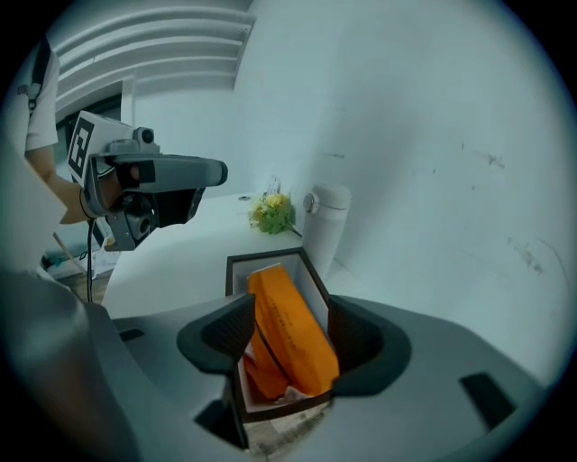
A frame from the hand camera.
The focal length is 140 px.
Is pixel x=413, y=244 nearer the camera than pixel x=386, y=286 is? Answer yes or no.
Yes.
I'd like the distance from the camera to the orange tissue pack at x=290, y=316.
12.9cm.
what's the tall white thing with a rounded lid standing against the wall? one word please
bottle
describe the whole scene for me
a gripper's dark fingers reach toward an open box on a white table, with a crinkly orange packet in the box. a white bottle and a bunch of yellow and green stuff sit behind it by a scuffed white wall. on the left there's another gripper-like device with a black and white marker on it, and part of a person's arm.
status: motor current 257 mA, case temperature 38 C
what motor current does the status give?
257 mA
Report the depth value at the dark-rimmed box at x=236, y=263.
19.7cm.
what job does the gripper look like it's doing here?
it seems to be putting an orange packet into a box or taking it out.
